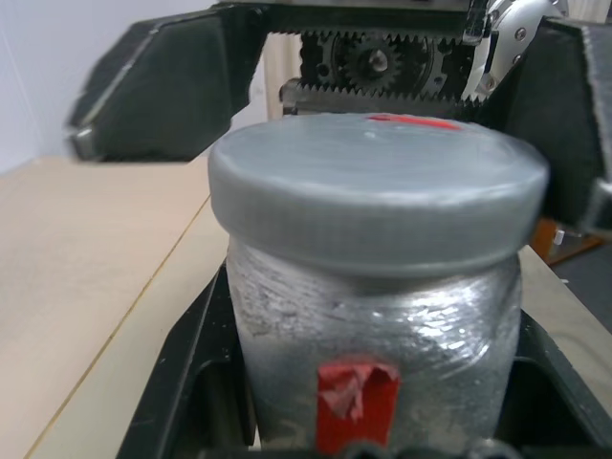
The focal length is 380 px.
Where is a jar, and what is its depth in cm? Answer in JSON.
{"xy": [379, 229], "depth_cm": 4.9}
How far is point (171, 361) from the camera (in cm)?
5.9
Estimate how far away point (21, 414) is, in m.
0.221
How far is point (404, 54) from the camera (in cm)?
10.0
